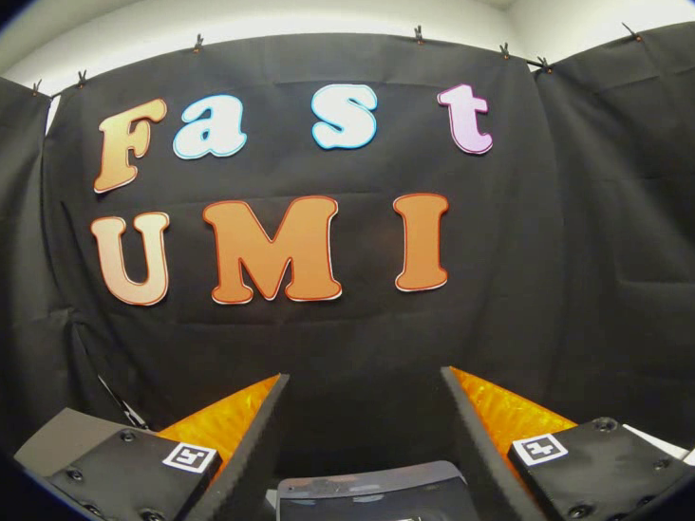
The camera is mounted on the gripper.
What's the camera depth reading for the black cloth wall at 602,278 in centimetres?
=> 79 cm.
depth of the surface at 510,85
Report lengths in centimetres.
=> 91 cm.
How much distance lies between the black cloth wall at 602,278 and the surface at 510,85, point to point in centimetres?
=> 90 cm.
For this image, determine the depth of the surface at 536,298. Report lengths in centimetres.
=> 93 cm.
Please estimate how far the surface at 233,354 lies from the surface at 366,67. Report lengths in centimetres.
=> 116 cm.
What's the range from the camera to the surface at 366,67 in centimetres?
=> 85 cm.
What's the depth to the surface at 383,30 in centimetres?
=> 86 cm.
